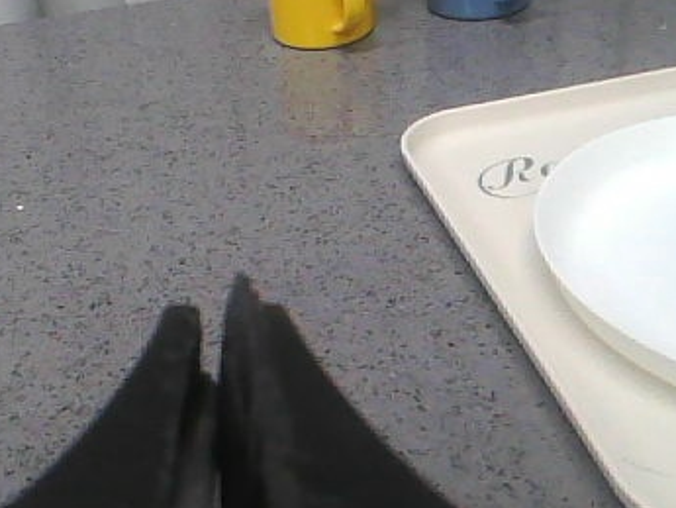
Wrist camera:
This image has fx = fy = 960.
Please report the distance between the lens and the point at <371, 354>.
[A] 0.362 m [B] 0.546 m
[A]
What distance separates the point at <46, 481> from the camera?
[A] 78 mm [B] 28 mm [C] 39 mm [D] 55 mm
[A]
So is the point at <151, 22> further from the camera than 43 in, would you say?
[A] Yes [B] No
[B]
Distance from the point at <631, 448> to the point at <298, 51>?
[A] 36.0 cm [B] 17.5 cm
[A]
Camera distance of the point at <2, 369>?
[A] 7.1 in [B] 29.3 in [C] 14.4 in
[C]
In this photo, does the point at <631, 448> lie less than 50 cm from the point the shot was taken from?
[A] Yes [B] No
[A]
